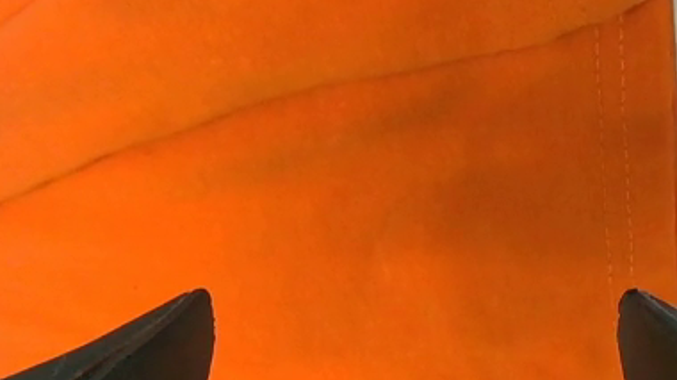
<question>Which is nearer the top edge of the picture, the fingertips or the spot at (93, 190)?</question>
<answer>the spot at (93, 190)</answer>
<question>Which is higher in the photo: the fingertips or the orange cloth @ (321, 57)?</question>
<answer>the orange cloth @ (321, 57)</answer>
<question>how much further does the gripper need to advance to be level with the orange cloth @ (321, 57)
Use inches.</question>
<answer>about 2.7 in</answer>
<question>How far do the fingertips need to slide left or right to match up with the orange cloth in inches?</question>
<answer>left: 1.0 in</answer>
